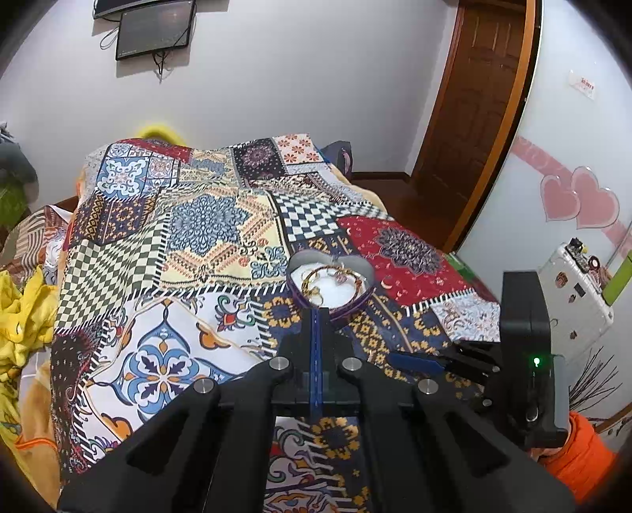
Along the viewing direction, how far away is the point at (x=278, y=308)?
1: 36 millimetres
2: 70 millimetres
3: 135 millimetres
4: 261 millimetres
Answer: 4
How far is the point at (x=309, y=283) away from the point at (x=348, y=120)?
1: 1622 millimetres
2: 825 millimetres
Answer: 1
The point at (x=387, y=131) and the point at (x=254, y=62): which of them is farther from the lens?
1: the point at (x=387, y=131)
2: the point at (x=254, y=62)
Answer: 1
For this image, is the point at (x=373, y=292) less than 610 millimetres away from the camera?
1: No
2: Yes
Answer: 2
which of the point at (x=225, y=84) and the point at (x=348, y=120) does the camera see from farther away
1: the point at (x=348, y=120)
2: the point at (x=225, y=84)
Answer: 1
